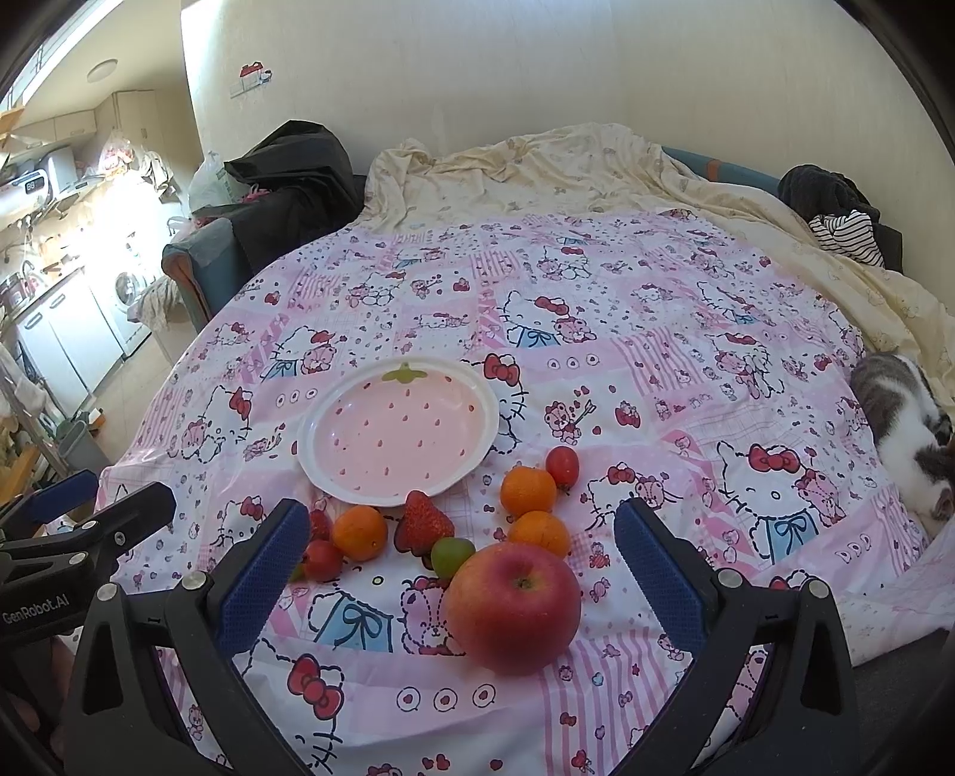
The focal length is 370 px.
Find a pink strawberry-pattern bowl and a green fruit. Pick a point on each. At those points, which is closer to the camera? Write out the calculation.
Pink strawberry-pattern bowl: pixel (399, 427), depth ≈ 37.6 cm
Green fruit: pixel (449, 551), depth ≈ 23.2 cm
Depths: 23.2 < 37.6
Closer: green fruit
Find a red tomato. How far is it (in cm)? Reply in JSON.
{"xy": [561, 464], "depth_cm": 28.6}
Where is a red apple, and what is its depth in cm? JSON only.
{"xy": [512, 601], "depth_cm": 16.7}
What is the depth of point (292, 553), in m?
0.092
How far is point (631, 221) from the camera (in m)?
0.797
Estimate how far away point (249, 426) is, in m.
0.391
